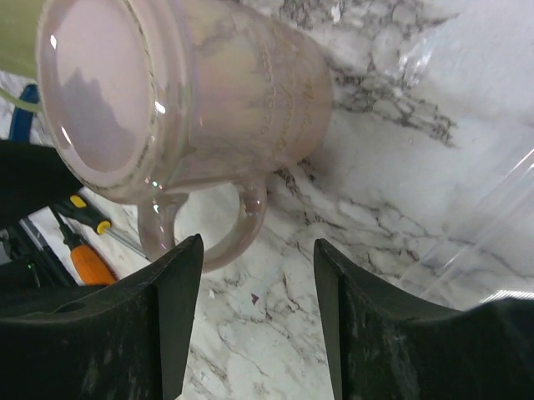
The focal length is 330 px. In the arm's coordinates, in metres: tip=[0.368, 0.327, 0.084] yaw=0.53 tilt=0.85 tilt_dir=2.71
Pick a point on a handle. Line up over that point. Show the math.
Handle: pixel (250, 223)
Where the gripper would land: (319, 214)
Gap right in the picture ≈ -0.016 m
Gap up in the picture ≈ 0.004 m
Picture right, in the arm's axes = (cos(yaw), sin(yaw)) = (cos(0.53), sin(0.53)) = (0.863, 0.506)
Picture up, in the arm's axes = (-sin(yaw), cos(yaw)) = (-0.506, 0.863)
Move = gap right · picture right + gap up · picture up = -0.016 · (0.863, 0.506) + 0.004 · (-0.506, 0.863) = (-0.016, -0.005) m
Target = tip + move = (0.368, 0.327) + (-0.016, -0.005) = (0.352, 0.322) m
Distance to move = √((-0.016)² + (-0.005)²) = 0.017 m
Lined up before the move (within 0.02 m)? 0.017 < 0.02, so yes
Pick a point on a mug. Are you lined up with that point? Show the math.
Mug: pixel (192, 92)
Where the gripper would land: (319, 214)
Gap right in the picture ≈ 0.009 m (measured in the arm's xy plane; from this camera angle, the point appears left of the landing spot)
Gap up in the picture ≈ 0.062 m
Picture right, in the arm's axes = (cos(yaw), sin(yaw)) = (cos(0.53), sin(0.53)) = (0.863, 0.506)
Picture up, in the arm's axes = (-sin(yaw), cos(yaw)) = (-0.506, 0.863)
Move = gap right · picture right + gap up · picture up = 0.009 · (0.863, 0.506) + 0.062 · (-0.506, 0.863) = (-0.024, 0.058) m
Target = tip + move = (0.368, 0.327) + (-0.024, 0.058) = (0.344, 0.385) m
Distance to move = √((-0.024)² + 0.058²) = 0.063 m
Lined up (within 0.02 m)? 0.063 ≥ 0.02, so no
